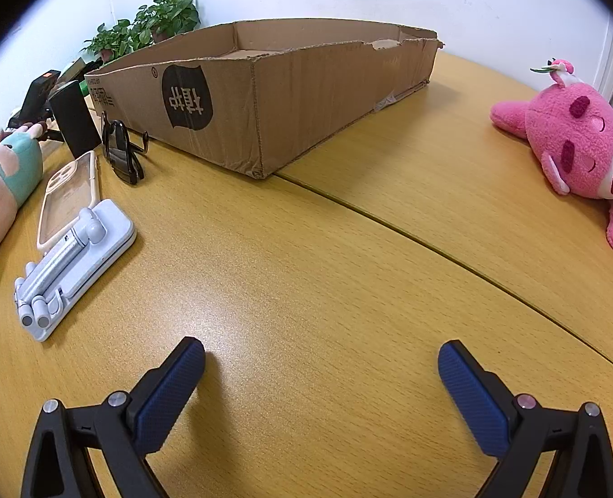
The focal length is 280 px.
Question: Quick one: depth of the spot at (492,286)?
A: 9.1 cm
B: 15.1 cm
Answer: B

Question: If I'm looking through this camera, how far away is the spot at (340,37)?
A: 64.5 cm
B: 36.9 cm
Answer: B

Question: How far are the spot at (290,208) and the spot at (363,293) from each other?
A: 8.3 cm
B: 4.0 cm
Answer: A

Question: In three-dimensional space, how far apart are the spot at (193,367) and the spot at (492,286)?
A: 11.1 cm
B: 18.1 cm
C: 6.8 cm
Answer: B

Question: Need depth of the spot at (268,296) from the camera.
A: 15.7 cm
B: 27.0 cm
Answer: A

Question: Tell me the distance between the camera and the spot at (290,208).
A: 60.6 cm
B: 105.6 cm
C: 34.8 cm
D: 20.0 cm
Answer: D

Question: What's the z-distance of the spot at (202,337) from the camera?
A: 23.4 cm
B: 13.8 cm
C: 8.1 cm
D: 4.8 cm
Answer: B

